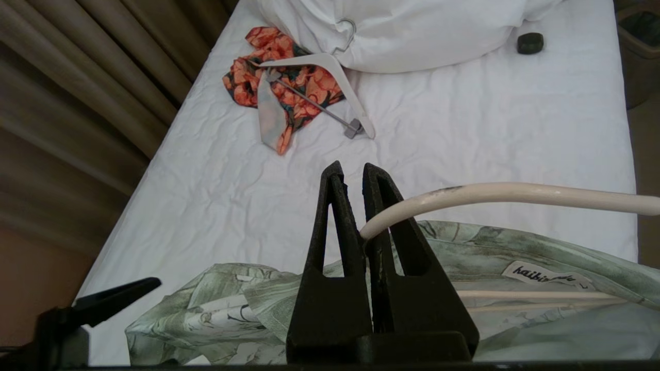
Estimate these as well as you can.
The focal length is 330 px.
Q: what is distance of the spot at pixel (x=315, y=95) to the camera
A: 90.1 cm
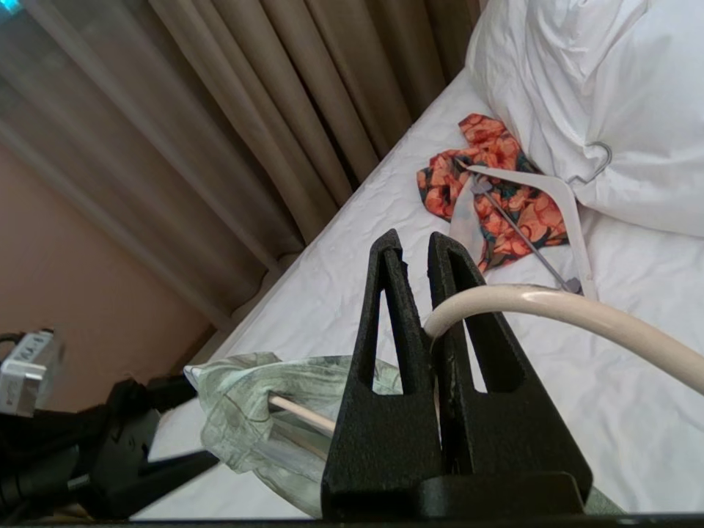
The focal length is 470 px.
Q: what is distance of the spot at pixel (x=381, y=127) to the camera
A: 196.0 cm
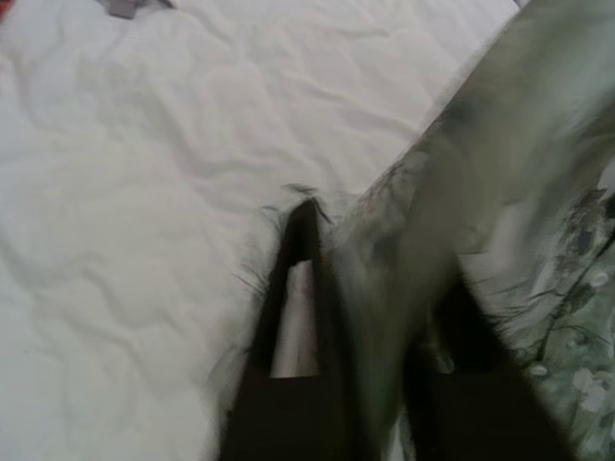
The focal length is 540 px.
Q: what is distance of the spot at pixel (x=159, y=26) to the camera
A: 63.1 cm
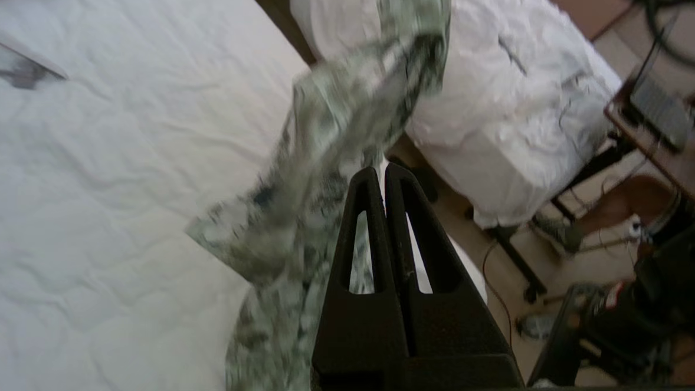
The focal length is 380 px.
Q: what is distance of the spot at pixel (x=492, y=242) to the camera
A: 169.2 cm
